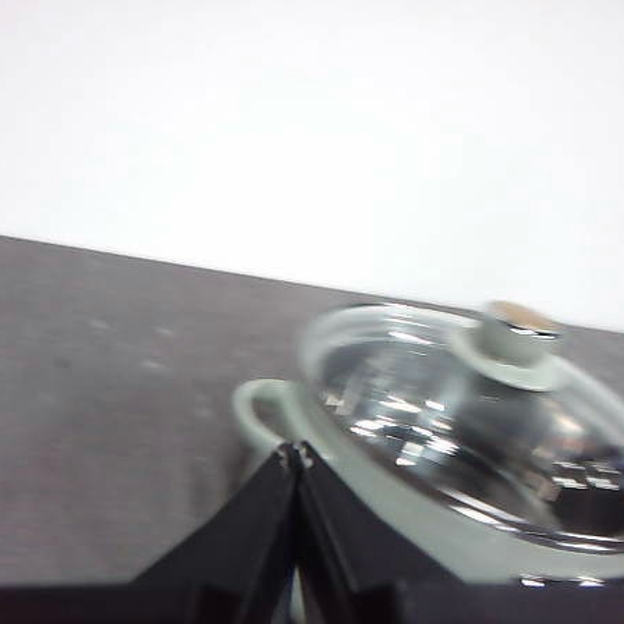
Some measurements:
With 26 cm more along my pointing direction, would I still be short of the pot at (429, 525)? Answer in JSON.
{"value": false}
What left-right shift would put the TCP in line with the pot at (429, 525)? Measure in cm. Answer in JSON. Count right as positive.
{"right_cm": 6.2}
